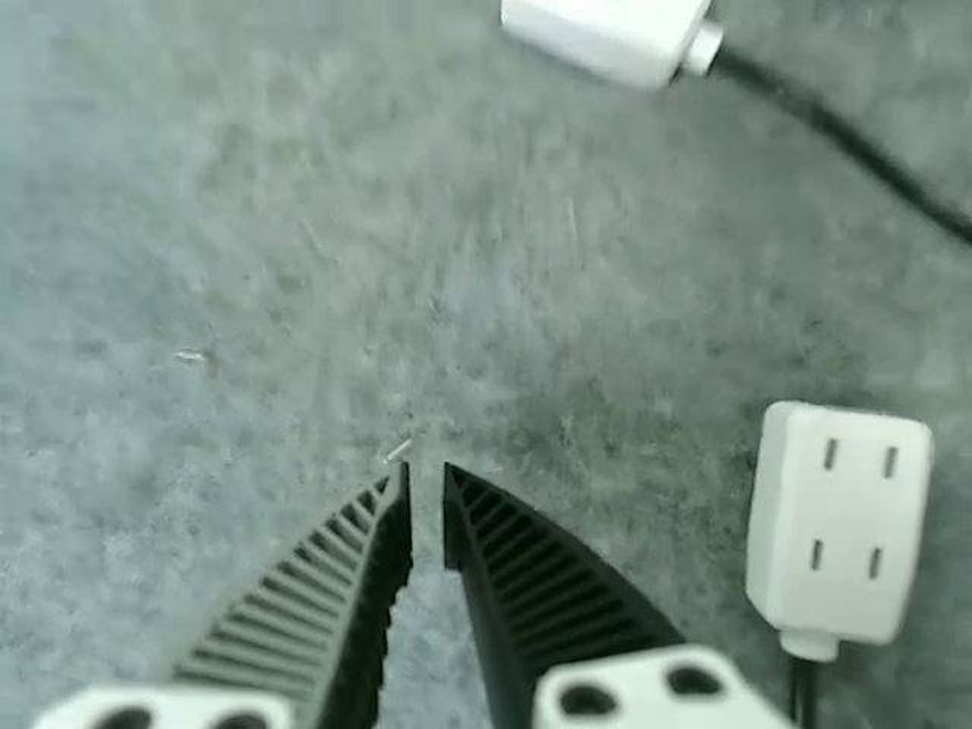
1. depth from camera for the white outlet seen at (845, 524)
132 millimeters
